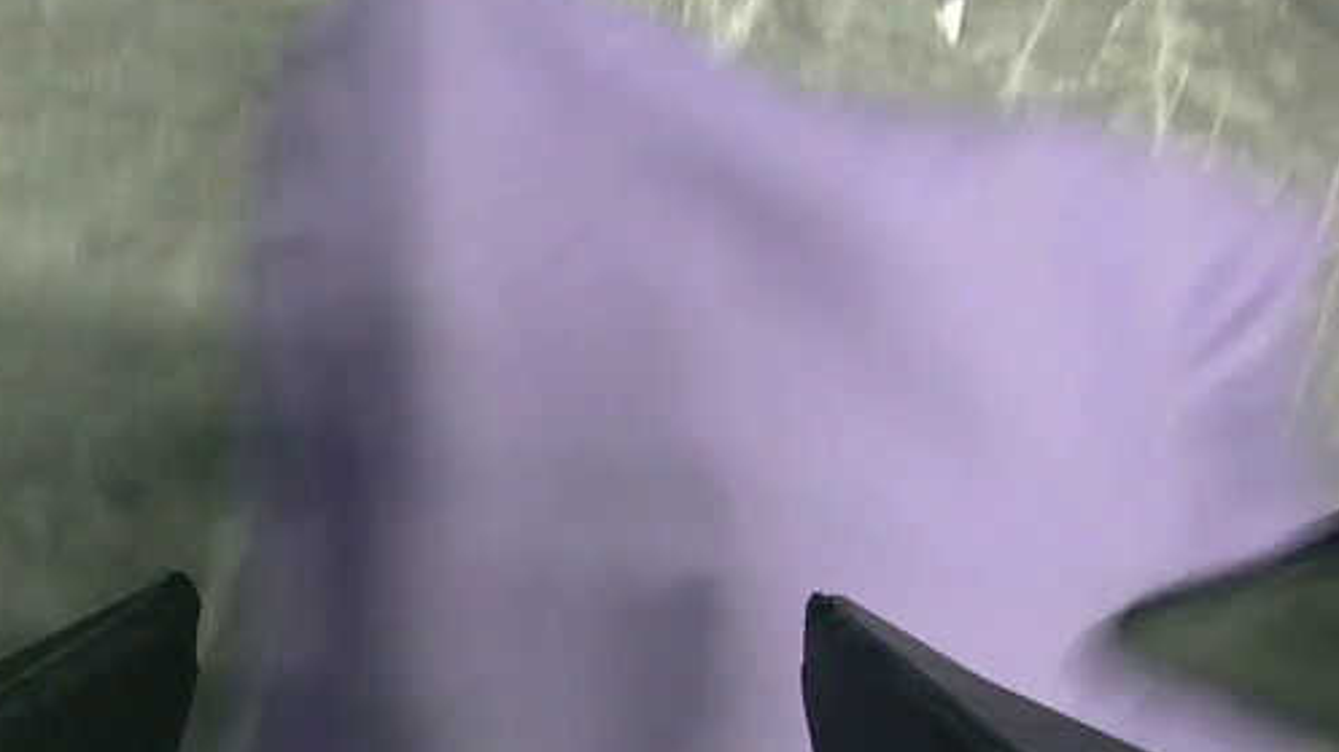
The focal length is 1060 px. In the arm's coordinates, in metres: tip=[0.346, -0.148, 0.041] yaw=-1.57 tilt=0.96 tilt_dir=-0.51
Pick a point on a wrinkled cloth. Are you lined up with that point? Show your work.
Wrinkled cloth: pixel (653, 346)
Spot straight below the gripper: (403, 582)
Error right in the picture: about 0.049 m
Error up in the picture: about 0.040 m
Picture right, in the arm's axes = (cos(yaw), sin(yaw)) = (cos(-1.57), sin(-1.57)) = (0.001, -1.000)
Picture up, in the arm's axes = (-sin(yaw), cos(yaw)) = (1.000, 0.001)
Move = error right * picture right + error up * picture up = 0.049 * (0.001, -1.000) + 0.040 * (1.000, 0.001) = (0.040, -0.049) m
Target = tip + move = (0.346, -0.148) + (0.040, -0.049) = (0.386, -0.197) m
Distance to move = sqrt(0.040^2 + (-0.049)^2) = 0.063 m
Lined up (within 0.02 m)? 0.063 >= 0.02, so no
